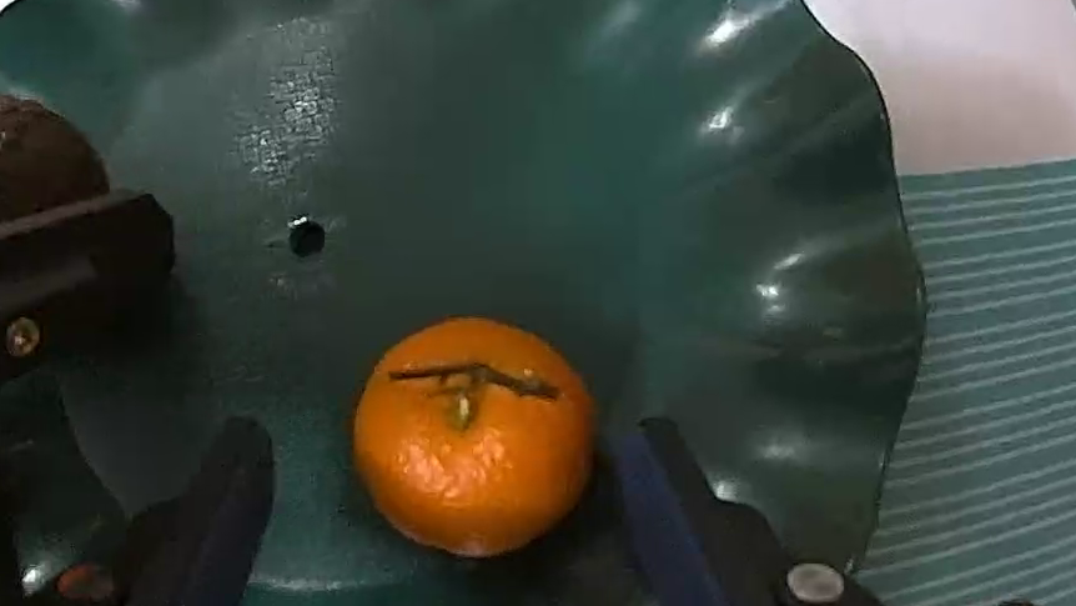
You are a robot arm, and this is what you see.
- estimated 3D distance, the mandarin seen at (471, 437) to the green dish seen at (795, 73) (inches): 3.8
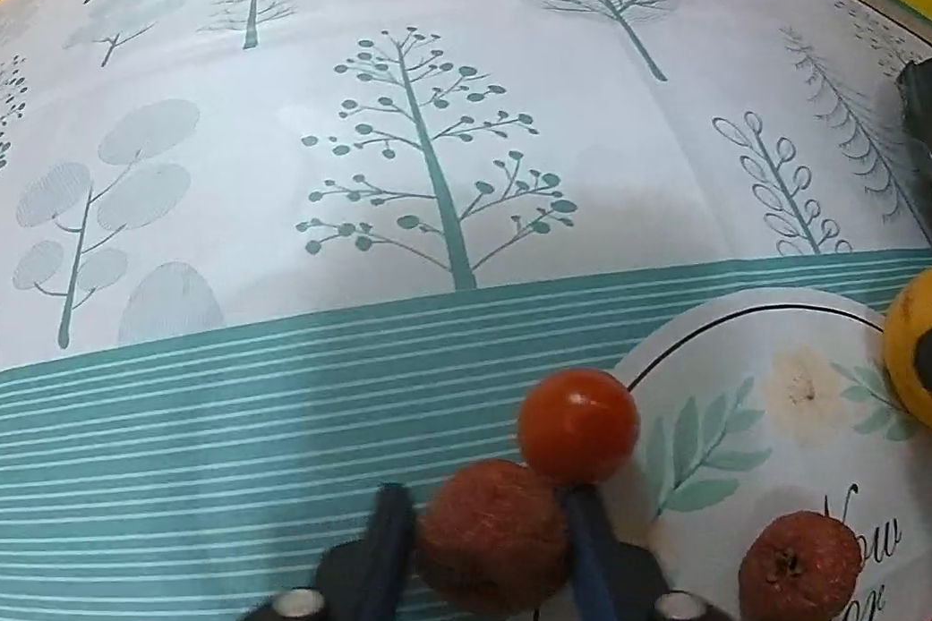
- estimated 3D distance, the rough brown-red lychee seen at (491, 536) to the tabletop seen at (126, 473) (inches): 3.9
